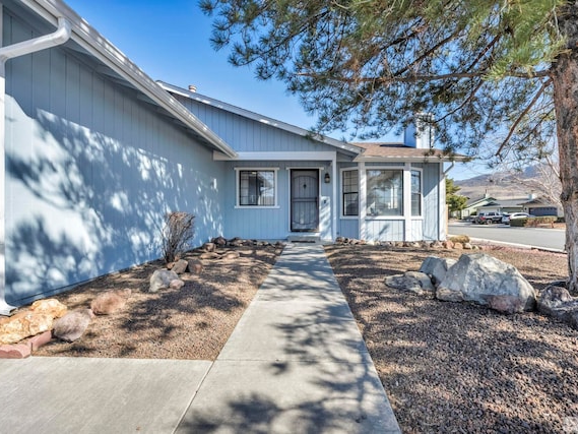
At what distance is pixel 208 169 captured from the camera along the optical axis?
903 cm

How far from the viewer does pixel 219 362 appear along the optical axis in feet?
8.01

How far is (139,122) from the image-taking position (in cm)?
571

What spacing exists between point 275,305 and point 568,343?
288 centimetres

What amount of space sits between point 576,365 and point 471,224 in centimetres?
4109

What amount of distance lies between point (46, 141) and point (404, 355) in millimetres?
4659

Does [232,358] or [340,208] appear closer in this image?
[232,358]

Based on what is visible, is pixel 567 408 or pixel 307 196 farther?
pixel 307 196

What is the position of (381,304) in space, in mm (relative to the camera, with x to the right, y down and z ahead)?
(1142, 1073, 3610)

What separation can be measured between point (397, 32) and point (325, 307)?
391 cm

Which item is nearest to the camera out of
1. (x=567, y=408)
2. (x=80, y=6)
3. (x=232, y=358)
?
(x=567, y=408)

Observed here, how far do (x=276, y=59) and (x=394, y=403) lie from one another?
4693 mm

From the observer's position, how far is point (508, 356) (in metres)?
2.31

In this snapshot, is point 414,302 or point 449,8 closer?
point 449,8

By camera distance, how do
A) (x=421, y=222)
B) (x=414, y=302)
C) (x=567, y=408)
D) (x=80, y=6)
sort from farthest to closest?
(x=421, y=222) > (x=80, y=6) > (x=414, y=302) > (x=567, y=408)

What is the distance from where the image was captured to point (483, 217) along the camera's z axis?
39617 millimetres

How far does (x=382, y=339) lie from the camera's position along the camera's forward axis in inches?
108

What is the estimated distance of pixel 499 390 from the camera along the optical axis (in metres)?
1.93

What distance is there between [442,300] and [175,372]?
10.1 feet

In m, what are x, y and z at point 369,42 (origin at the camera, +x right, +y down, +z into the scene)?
(1.05, -2.27, 3.82)

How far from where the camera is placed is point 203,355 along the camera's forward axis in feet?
8.39

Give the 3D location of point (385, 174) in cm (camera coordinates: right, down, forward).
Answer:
(327, -144, 990)

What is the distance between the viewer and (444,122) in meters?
5.95
